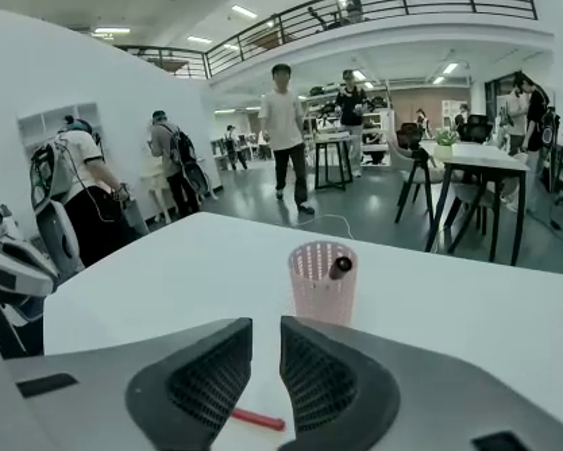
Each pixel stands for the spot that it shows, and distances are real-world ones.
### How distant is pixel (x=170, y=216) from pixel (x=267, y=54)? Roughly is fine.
Between pixel (x=267, y=54) and pixel (x=170, y=216), the distance is 4.0 meters.

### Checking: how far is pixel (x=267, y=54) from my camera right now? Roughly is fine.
The distance from the camera to pixel (x=267, y=54) is 3.7 meters.

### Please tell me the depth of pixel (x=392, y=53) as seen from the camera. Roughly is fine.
As far as I can tell, pixel (x=392, y=53) is 3.1 meters from the camera.

